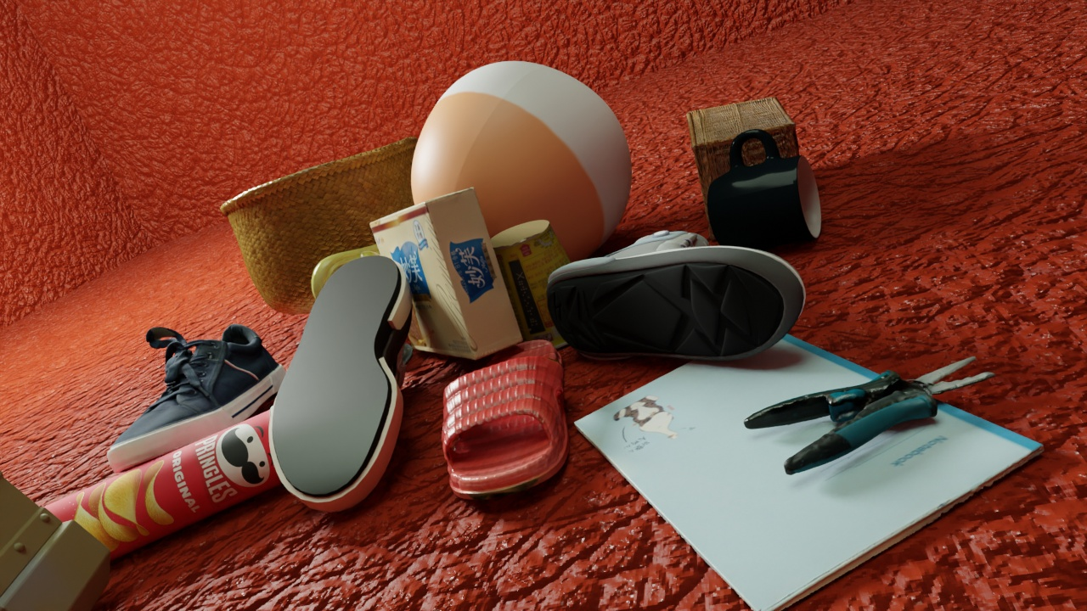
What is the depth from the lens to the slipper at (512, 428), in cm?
64.1
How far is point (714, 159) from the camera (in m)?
0.874
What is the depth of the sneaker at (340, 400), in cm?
72.9
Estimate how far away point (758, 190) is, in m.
0.755
